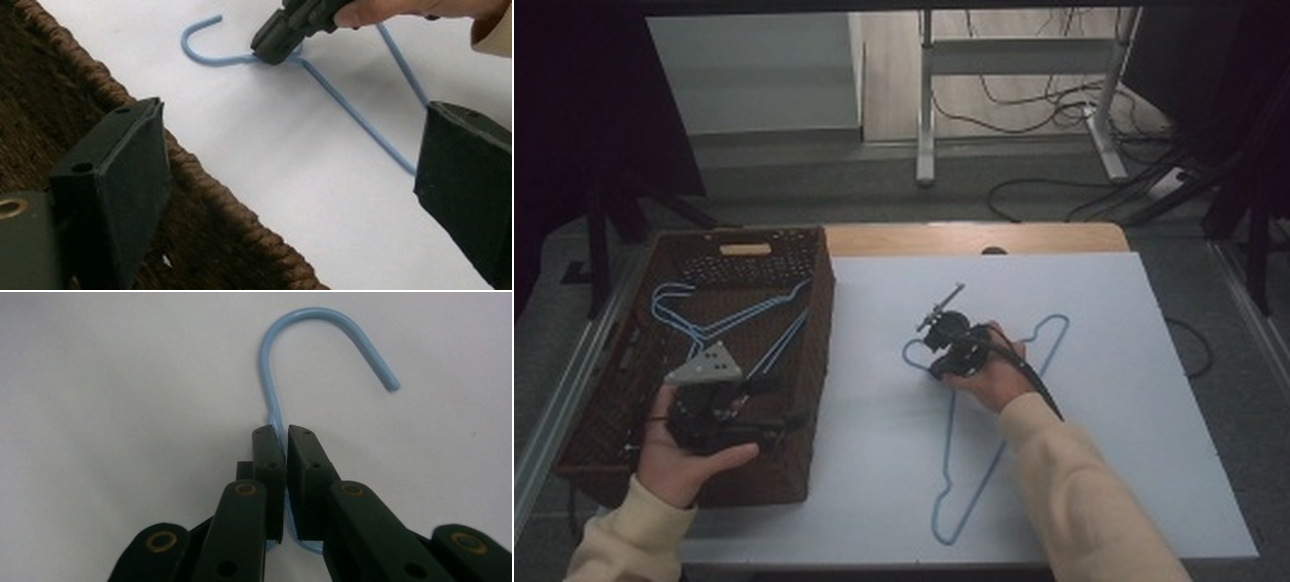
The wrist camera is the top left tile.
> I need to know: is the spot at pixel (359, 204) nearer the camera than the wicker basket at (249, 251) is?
no
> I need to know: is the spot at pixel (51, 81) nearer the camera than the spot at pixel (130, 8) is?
yes
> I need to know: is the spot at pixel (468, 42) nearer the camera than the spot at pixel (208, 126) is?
no
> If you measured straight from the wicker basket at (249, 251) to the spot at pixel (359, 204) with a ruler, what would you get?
17.0 cm
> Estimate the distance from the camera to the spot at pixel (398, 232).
27.0 cm
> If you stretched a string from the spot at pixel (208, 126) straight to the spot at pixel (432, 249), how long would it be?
17.7 cm
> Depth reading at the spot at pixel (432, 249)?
26.7 cm
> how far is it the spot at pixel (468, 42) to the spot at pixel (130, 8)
33.7 cm
